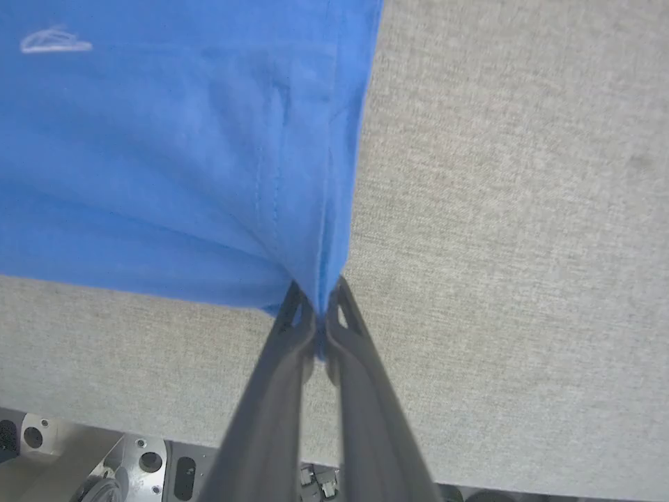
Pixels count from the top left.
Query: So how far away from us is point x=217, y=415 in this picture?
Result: 16.0 centimetres.
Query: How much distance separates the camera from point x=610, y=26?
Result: 13.3 centimetres.
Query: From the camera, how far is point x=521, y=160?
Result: 13.8 centimetres.
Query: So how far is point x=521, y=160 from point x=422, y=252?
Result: 5.1 centimetres.
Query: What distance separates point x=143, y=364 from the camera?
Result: 15.0 centimetres.
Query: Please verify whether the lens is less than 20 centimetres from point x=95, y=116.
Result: Yes.
